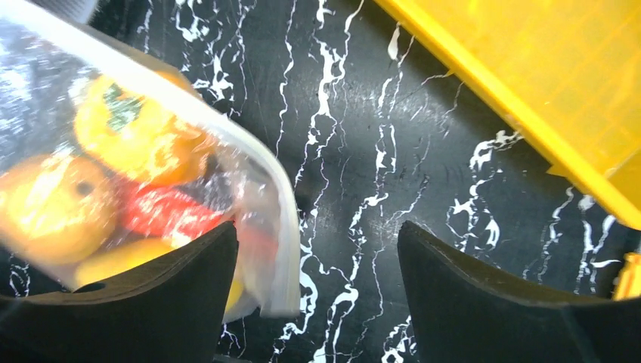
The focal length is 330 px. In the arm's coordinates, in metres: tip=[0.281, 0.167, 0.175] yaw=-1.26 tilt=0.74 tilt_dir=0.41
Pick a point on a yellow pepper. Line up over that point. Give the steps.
Yellow pepper: pixel (152, 147)
Where the gripper would land: (332, 181)
Gap right in the picture ≈ -0.102 m
Gap up in the picture ≈ 0.036 m
Picture right, in the arm's axes = (cos(yaw), sin(yaw)) = (cos(-1.26), sin(-1.26)) = (0.306, -0.952)
Picture up, in the arm's axes = (-sin(yaw), cos(yaw)) = (0.952, 0.306)
Move = gap right * picture right + gap up * picture up = -0.102 * (0.306, -0.952) + 0.036 * (0.952, 0.306) = (0.003, 0.108) m
New position = tip + move = (0.281, 0.167) + (0.003, 0.108) = (0.284, 0.275) m
Length of the move = sqrt(0.003^2 + 0.108^2) = 0.108 m
Lined up before moving (within 0.02 m)? 0.108 >= 0.02, so no
